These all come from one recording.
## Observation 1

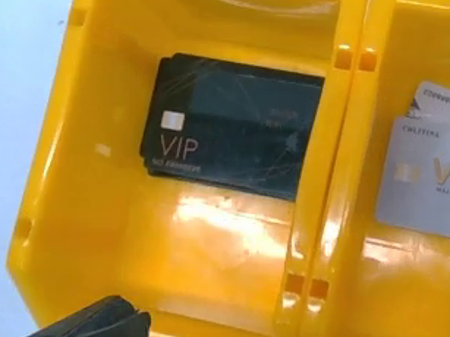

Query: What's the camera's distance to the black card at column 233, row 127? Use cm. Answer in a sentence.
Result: From the lens, the black card at column 233, row 127 is about 31.6 cm away.
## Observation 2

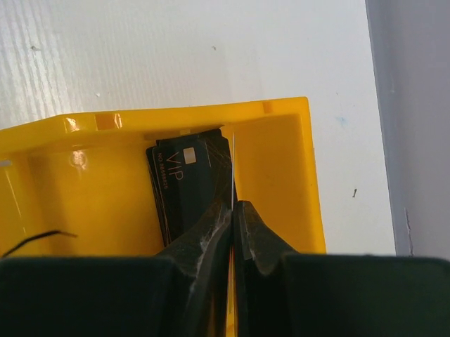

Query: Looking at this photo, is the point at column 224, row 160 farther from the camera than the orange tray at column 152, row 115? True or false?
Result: true
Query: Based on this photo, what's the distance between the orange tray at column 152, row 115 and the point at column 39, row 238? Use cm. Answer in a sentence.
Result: In the real scene, the orange tray at column 152, row 115 and the point at column 39, row 238 are separated by 8.7 cm, point to point.
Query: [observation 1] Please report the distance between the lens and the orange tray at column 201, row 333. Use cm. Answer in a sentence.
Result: The orange tray at column 201, row 333 is at a depth of 29.3 cm.
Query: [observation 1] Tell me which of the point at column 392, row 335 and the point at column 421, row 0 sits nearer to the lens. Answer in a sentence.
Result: In the depth comparison of the point at column 392, row 335 and the point at column 421, row 0, the closer one is the point at column 421, row 0.
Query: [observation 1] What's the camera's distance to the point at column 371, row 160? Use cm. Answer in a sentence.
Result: The z-distance from the camera to the point at column 371, row 160 is 27.3 cm.
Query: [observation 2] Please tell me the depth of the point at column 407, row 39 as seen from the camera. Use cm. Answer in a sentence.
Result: Looking through the camera, the point at column 407, row 39 is about 35.9 cm away.
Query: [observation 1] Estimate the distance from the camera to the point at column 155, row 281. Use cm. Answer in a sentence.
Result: From the lens, the point at column 155, row 281 is about 32.8 cm away.
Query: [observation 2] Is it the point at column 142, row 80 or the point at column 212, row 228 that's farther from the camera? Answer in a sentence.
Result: Between the point at column 142, row 80 and the point at column 212, row 228, the one lying at greater depth is the point at column 142, row 80.
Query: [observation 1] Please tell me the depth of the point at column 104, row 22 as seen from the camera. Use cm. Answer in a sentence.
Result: The depth of the point at column 104, row 22 is 28.1 cm.
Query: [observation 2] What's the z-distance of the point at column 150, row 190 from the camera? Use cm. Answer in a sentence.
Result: Looking through the camera, the point at column 150, row 190 is about 21.7 cm away.
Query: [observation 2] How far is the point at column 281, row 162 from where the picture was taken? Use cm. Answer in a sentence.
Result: From where the picture was taken, the point at column 281, row 162 is about 20.3 cm away.
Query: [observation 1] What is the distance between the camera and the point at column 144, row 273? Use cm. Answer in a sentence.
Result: The z-distance from the camera to the point at column 144, row 273 is 33.0 cm.
